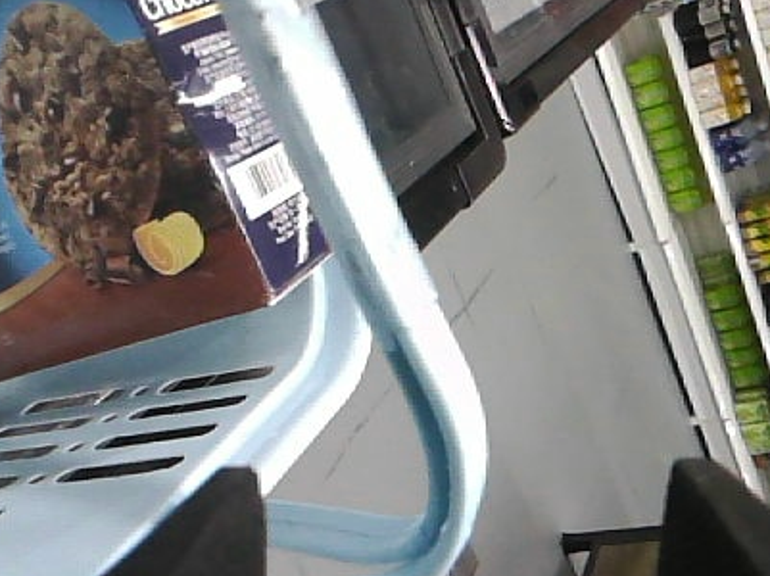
fingertips to the light blue basket at [108, 465] along approach axis ... 13.6 cm.
the light blue basket at [108, 465] offset from gripper (L/R) ... 10.1 cm to the left.
